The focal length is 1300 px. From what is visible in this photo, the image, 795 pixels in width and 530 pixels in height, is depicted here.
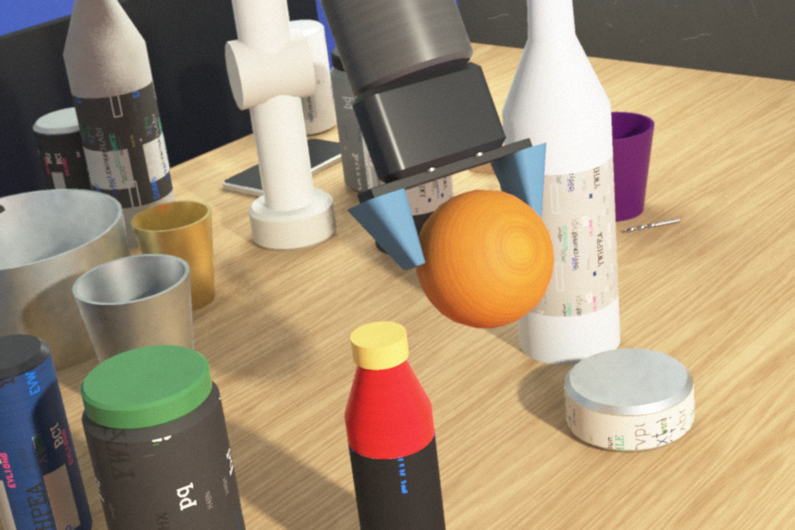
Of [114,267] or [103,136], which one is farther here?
[103,136]

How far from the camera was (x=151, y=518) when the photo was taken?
0.712 m

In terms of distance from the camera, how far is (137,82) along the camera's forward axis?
1.201 meters

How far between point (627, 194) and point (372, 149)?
1.655ft

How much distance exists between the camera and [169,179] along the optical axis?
126.1 centimetres

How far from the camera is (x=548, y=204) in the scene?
0.904 m

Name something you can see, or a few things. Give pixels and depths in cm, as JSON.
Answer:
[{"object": "jar", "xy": [160, 442], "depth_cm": 69.3}, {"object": "can", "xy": [629, 400], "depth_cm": 83.5}]

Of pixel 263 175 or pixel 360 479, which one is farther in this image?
pixel 263 175

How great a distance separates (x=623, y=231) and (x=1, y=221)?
0.550 m

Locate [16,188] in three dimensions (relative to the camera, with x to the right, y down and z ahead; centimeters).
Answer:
(-49.0, -9.8, 166.8)

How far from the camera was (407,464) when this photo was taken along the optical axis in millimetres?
701

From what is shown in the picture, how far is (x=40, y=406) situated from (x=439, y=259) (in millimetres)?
257

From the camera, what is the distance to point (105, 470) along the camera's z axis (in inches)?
27.90

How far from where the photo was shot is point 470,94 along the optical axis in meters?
0.735

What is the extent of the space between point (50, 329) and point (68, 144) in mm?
298

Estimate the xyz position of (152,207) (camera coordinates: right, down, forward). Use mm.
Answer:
(-211, -50, 1119)

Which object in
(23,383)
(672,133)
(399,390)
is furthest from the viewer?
(672,133)

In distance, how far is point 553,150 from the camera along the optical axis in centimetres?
88.6
